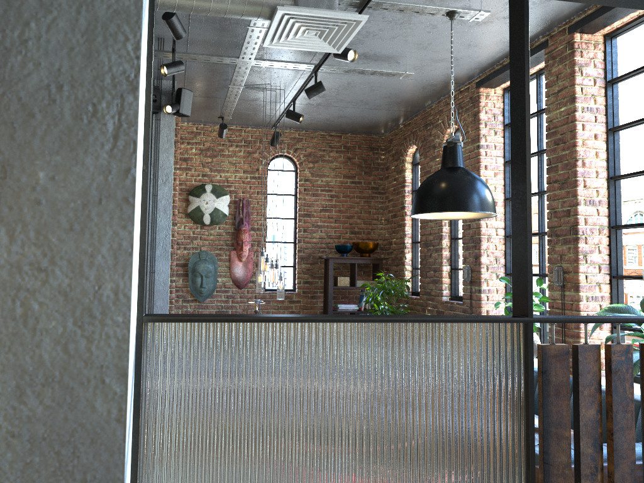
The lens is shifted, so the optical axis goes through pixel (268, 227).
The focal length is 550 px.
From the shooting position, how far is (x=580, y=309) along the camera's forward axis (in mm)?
3755

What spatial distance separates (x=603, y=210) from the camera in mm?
3839

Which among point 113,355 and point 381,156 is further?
point 381,156

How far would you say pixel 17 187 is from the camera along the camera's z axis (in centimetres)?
78

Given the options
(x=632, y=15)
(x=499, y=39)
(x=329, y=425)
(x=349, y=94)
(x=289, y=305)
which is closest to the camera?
(x=329, y=425)

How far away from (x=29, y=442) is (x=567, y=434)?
956 mm

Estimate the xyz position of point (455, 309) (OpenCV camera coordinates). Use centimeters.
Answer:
(181, 80, 537)

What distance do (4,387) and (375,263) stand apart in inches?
255

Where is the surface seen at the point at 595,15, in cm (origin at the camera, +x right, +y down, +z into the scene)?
(217, -141, 369)

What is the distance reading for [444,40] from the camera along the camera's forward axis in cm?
436

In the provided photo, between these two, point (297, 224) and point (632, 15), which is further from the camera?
point (297, 224)

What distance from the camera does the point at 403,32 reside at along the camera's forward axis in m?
4.22

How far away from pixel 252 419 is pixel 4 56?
0.69 metres

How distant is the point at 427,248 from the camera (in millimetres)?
6006

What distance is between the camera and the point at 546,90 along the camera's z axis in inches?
164

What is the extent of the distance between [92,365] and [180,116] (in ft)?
15.9

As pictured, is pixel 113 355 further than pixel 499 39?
No

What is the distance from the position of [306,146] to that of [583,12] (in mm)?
3798

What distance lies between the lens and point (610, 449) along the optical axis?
108cm

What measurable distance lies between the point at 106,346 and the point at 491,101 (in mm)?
5071

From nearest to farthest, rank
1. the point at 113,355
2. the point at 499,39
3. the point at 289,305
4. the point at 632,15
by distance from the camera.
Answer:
the point at 113,355, the point at 632,15, the point at 499,39, the point at 289,305

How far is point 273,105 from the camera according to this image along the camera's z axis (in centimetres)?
617

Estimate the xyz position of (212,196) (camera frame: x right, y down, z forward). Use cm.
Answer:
(-70, -38, 679)
